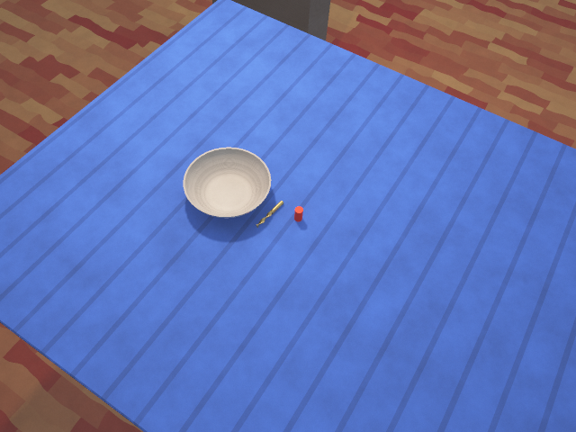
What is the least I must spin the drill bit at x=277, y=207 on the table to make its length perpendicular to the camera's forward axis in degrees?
around 50°
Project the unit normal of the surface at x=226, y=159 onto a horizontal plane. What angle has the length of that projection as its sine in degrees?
around 49°
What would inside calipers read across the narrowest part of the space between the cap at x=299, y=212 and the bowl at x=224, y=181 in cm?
around 5.0cm
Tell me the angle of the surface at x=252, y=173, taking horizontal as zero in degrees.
around 41°
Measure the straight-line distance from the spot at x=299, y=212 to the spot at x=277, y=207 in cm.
around 4.7cm
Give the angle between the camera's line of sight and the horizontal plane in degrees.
around 57°
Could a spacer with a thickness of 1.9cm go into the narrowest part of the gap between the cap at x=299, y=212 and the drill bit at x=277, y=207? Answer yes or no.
yes
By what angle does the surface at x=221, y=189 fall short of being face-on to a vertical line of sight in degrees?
around 0°
